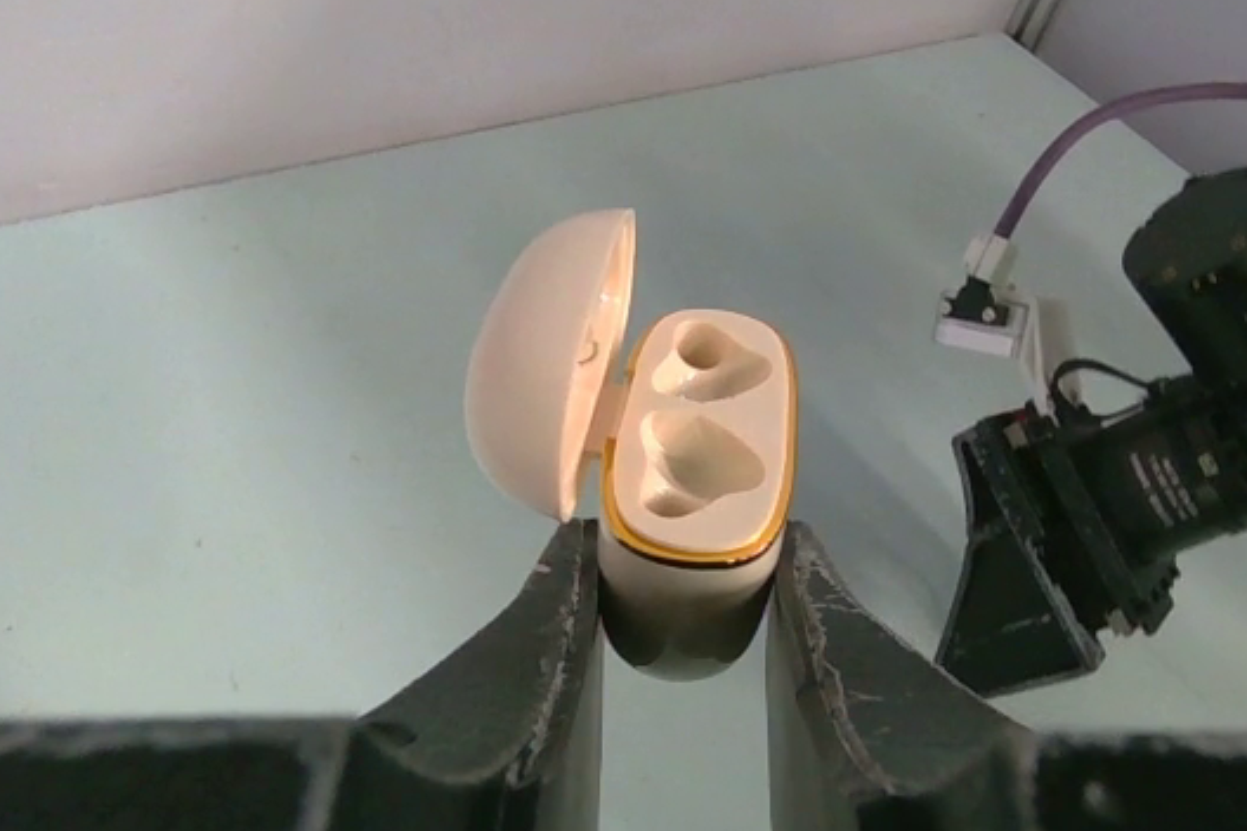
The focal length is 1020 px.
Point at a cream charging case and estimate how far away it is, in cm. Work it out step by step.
Pixel: (679, 421)
Edges: (521, 255), (766, 584)
Apparent size = √((766 − 521)² + (584 − 255)²) = 410 px
Actual size ≈ 5.2 cm
Distance = focal length × actual size ÷ apparent size = 1020 × 5.2 ÷ 410 = 12.9 cm
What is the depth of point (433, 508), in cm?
46.4
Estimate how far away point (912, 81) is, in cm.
84.2
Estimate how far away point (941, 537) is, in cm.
52.3
